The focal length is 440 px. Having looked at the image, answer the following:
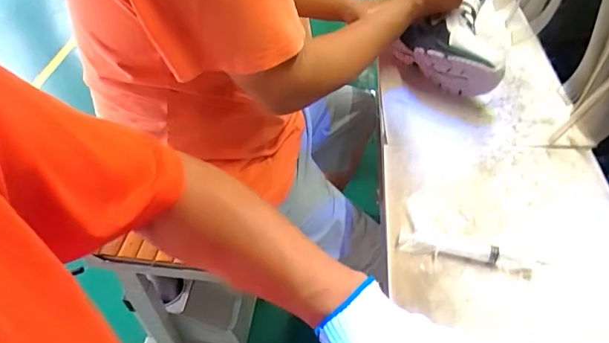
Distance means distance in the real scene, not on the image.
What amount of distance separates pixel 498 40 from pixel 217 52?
0.63 metres

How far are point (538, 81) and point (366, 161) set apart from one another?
782 millimetres

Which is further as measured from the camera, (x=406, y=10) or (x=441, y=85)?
(x=441, y=85)

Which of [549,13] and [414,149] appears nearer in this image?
[414,149]

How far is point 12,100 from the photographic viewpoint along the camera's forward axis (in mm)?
267

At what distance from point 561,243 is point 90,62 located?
2.114 feet

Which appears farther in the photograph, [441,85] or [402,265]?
[441,85]

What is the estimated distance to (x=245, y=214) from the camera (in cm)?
36.7

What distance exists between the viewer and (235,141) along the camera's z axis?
0.70m

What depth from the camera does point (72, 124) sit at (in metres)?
0.31

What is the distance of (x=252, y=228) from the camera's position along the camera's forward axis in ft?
1.21

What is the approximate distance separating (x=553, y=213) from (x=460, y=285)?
0.17m

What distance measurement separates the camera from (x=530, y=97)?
0.73m

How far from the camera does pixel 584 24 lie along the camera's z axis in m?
0.81

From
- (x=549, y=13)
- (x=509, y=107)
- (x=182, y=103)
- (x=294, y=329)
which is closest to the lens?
(x=182, y=103)

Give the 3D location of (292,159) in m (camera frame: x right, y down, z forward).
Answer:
(-0.021, -0.022, 0.827)

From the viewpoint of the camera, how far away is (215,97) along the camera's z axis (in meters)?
0.64

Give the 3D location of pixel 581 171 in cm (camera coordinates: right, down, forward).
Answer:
(38.1, 0.0, 59.9)

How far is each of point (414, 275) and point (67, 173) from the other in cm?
37.3

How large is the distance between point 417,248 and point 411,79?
38.4 centimetres

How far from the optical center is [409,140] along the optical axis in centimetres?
65.7

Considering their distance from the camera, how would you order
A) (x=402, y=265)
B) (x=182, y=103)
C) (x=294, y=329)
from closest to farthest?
(x=402, y=265) → (x=182, y=103) → (x=294, y=329)

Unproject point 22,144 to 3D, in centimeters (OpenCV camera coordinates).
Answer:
(-16.9, -1.6, 26.9)
